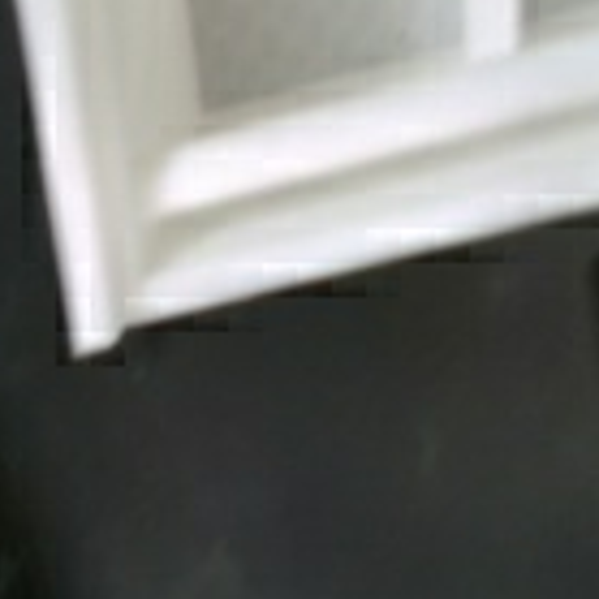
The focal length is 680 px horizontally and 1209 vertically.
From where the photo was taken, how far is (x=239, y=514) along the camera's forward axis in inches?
7.47

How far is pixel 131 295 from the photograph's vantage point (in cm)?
11.0

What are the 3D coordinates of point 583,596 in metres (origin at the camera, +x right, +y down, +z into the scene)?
(0.081, 0.048, 0.193)

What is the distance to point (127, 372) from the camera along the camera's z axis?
0.181 metres

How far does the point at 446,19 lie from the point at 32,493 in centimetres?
13.0

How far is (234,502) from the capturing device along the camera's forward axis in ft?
0.619

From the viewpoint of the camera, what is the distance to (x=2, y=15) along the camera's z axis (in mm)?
160

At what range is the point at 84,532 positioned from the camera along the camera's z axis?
7.59 inches

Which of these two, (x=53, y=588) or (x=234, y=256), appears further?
(x=53, y=588)

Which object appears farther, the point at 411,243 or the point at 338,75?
the point at 338,75

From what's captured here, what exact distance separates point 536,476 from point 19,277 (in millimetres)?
138

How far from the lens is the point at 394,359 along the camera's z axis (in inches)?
6.96

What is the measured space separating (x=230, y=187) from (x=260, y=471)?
82mm

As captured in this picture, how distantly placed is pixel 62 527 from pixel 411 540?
0.315ft

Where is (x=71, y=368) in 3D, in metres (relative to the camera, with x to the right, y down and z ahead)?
(-0.059, 0.010, 0.181)

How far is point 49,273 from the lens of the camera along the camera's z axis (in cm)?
17.5

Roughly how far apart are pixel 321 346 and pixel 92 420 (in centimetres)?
6.1

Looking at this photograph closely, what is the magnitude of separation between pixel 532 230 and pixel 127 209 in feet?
0.341

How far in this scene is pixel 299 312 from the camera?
17.5cm

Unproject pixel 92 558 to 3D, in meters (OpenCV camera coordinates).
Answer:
(-0.057, 0.040, 0.195)

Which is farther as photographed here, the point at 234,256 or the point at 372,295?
the point at 372,295
